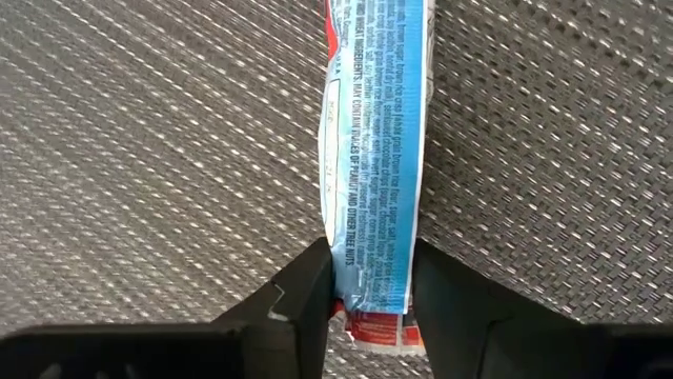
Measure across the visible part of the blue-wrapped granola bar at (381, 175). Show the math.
Physical size ≈ 2.7 cm
Edges: (320, 174), (421, 177)
Size in pixels = √((421 − 320)² + (177 − 174)²) = 101 px
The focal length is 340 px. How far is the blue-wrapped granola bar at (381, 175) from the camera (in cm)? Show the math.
Distance = focal length × physical size / size in pixels = 340 × 2.7 / 101 = 9.1 cm
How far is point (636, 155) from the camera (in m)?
0.10
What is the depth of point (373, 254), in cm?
9.0
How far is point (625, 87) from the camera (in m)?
0.10
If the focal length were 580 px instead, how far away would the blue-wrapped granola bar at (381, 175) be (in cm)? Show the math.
Distance = focal length × physical size / size in pixels = 580 × 2.7 / 101 = 15.5 cm
